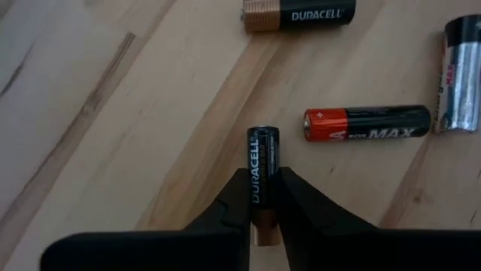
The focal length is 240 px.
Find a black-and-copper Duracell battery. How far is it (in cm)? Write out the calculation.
Position in the image: (263, 135)
Edges: (263, 126), (264, 245)
Size in the image = √((264 − 263)² + (245 − 126)²) = 119 px
Real size ≈ 4.8 cm
Distance = focal length × real size ÷ size in the image = 240 × 4.8 ÷ 119 = 9.7 cm
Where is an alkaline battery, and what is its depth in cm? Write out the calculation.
Position in the image: (460, 86)
Edges: (456, 129), (465, 17)
Size in the image = √((465 − 456)² + (129 − 17)²) = 112 px
Real size ≈ 4.6 cm
Distance = focal length × real size ÷ size in the image = 240 × 4.6 ÷ 112 = 9.9 cm
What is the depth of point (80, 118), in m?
0.113
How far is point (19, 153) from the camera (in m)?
0.113
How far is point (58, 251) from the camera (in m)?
0.035
